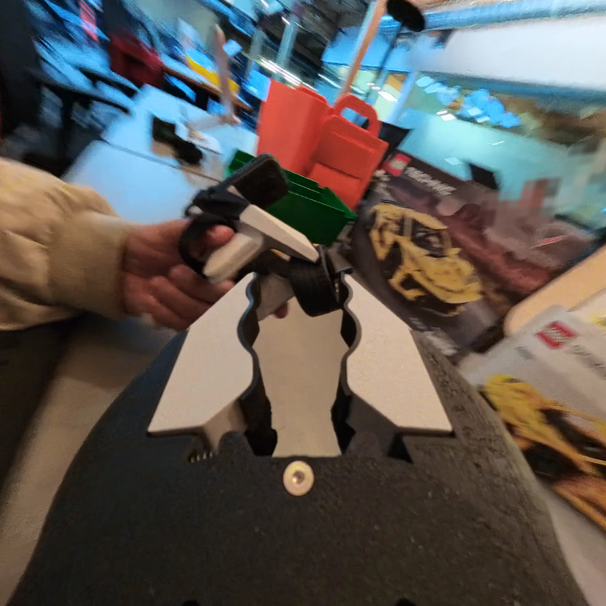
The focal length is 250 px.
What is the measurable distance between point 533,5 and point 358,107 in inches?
149.59

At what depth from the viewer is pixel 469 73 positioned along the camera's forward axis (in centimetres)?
397.8

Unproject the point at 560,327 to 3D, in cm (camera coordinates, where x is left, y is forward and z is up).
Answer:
(-28.1, 27.8, -2.7)

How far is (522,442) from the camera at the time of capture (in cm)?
28.9

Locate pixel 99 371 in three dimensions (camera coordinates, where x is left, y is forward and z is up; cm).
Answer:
(17.6, 22.0, -6.0)

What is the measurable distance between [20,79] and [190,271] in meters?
1.205

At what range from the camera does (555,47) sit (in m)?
3.089

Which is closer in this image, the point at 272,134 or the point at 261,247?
the point at 261,247

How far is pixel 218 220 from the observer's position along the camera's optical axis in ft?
0.574

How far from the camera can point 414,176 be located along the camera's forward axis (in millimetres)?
516

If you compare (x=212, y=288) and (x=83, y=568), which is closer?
(x=83, y=568)

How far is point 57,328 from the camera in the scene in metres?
0.221

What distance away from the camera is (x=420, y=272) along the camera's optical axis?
1.618ft

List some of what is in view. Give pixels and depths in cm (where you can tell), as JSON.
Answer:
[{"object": "thin black pin", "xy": [339, 270]}, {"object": "tyre", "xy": [313, 288], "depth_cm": 14.6}, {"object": "booklet", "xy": [557, 377], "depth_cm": 27.3}, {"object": "green bin", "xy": [308, 210], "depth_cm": 57.8}, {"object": "yellow car", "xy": [442, 262], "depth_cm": 46.0}, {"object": "orange bag", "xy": [314, 137], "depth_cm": 70.2}]

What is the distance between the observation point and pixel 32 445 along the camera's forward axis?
0.169 meters

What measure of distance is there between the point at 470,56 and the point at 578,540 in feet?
19.672

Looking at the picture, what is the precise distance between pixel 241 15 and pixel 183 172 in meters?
6.627

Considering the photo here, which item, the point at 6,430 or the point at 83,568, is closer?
the point at 83,568
